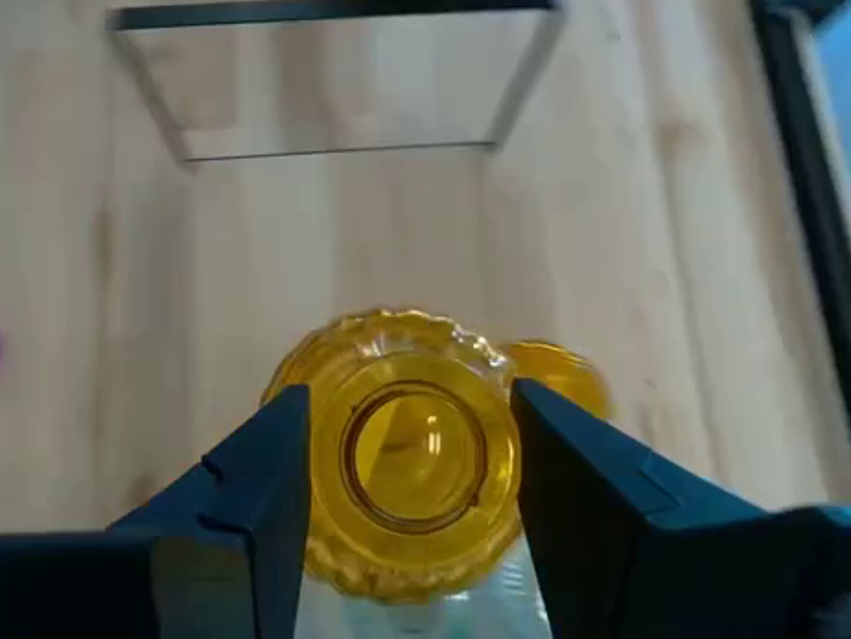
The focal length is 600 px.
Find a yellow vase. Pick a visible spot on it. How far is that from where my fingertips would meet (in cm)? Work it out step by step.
Where the fingertips would meet: at (410, 411), depth ≈ 10.9 cm
Yellow vase: at (417, 457), depth ≈ 10.0 cm
Ahead = object depth - fingertip depth = 10.0 - 10.9 = -0.9 cm
Right of the fingertips ≈ 0.0 cm
Down from the fingertips ≈ 0.6 cm
Distance = √(ahead² + right² + down²) = √((-0.9)² + 0.0² + 0.6²) = 1.1 cm
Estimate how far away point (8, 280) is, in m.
0.418
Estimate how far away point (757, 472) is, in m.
0.393
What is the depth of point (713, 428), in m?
0.399
